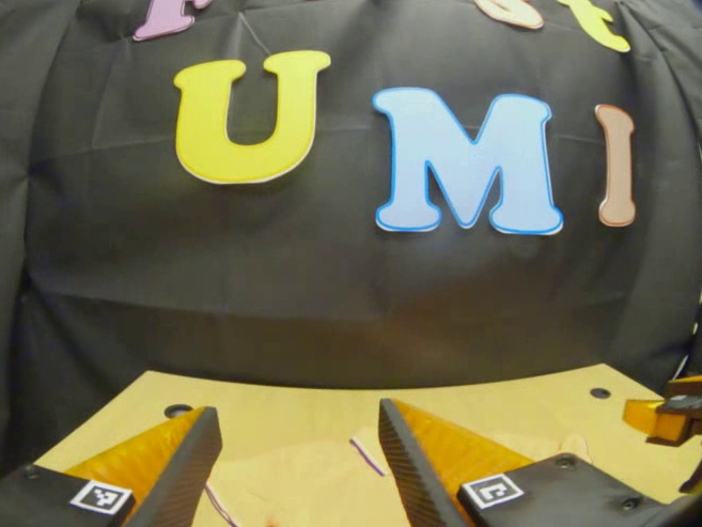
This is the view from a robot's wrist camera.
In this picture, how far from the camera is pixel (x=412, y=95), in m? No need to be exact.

Roughly 0.64 m

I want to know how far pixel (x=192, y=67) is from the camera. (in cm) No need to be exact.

Roughly 62 cm

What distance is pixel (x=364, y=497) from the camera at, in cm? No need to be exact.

Roughly 36 cm

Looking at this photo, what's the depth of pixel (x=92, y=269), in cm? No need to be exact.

Roughly 63 cm

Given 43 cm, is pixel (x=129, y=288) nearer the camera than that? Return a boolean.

False

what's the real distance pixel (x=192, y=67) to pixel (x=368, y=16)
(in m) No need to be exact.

Roughly 0.46 m

